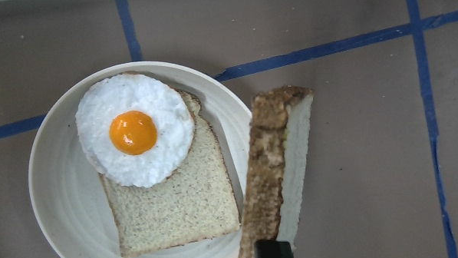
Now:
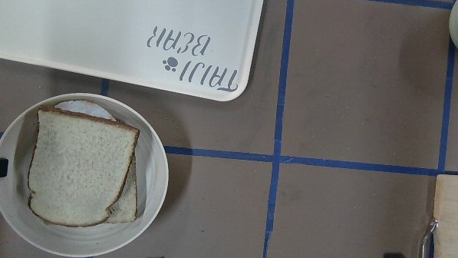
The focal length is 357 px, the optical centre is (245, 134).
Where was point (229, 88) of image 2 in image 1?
out of view
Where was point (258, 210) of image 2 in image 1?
[410, 113]
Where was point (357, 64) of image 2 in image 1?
out of view
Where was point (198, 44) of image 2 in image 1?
out of view
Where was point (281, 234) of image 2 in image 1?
[452, 135]
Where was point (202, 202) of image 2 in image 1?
[327, 128]
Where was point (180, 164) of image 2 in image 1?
[277, 84]
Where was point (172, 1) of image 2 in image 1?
out of view
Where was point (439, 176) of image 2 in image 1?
out of view
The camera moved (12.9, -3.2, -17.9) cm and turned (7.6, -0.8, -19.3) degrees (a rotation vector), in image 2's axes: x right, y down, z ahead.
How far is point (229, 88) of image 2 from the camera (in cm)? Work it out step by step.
Same point in image 1: out of view, so can't triangulate
Depth by eye: about 49.2 cm
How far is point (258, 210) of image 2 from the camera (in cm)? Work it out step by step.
Same point in image 1: (410, 113)
Lens distortion: small
Without the rotation = (410, 113) rotated by (-7.6, 0.8, 19.3) degrees = (408, 217)
Parallax in x = 408 - 258 = 150 px
Pixels from centre = 408 - 245 = 163 px
Depth = (focal length * move right - pixels from centre * move ahead) / parallax = (357 * 12.9 - 163 * (-17.9)) / 150 = (4605.3 - (-2917.7)) / 150 = 7523 / 150 = 50.2 cm
